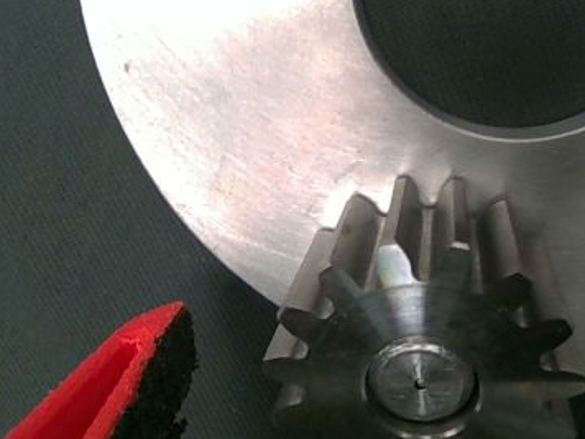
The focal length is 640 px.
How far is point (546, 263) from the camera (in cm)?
9.4
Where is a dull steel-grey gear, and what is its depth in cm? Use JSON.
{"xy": [413, 357], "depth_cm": 8.5}
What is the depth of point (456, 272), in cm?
8.4
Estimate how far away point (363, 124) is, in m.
0.100
